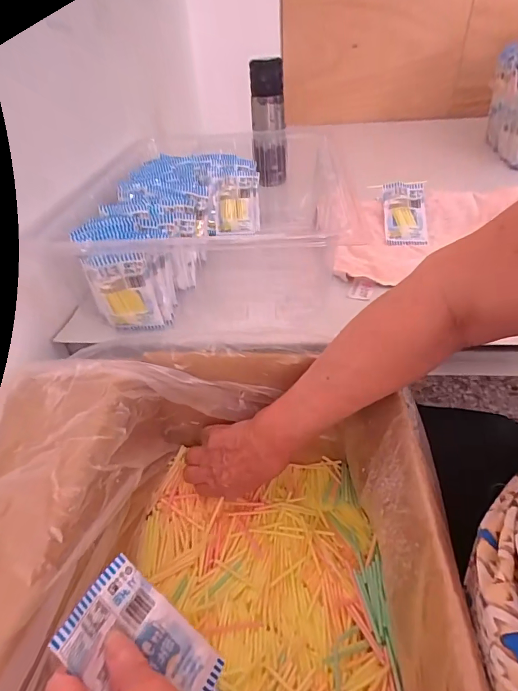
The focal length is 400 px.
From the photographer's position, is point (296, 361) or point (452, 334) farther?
point (296, 361)

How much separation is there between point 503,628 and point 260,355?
0.271 meters

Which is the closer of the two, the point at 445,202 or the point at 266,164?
the point at 445,202

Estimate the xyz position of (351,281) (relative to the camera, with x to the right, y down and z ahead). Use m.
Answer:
(0.124, -0.086, 0.529)

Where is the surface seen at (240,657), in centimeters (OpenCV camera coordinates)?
(-1.7, 27.4, 34.9)

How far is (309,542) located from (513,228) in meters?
0.358

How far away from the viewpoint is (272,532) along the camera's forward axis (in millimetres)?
446

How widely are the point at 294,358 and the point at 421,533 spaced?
19.1 centimetres

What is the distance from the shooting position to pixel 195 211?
570mm

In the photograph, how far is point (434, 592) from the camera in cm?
25.3

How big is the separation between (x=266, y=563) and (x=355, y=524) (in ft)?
0.353

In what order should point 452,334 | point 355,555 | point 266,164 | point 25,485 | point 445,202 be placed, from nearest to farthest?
point 25,485 → point 452,334 → point 355,555 → point 445,202 → point 266,164

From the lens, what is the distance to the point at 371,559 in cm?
40.5

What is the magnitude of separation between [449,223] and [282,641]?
1.945ft

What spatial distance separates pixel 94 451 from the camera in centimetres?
29.5

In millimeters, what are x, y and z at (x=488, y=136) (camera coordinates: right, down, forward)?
(591, -538, 1022)

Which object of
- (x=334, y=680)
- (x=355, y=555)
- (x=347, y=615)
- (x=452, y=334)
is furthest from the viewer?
(x=355, y=555)

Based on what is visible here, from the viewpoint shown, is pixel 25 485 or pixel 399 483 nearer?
pixel 25 485

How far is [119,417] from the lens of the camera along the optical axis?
32.9cm

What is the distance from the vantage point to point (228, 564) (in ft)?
1.392

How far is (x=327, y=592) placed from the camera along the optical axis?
0.396 metres

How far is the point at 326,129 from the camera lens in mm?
1257

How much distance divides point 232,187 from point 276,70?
0.296 meters
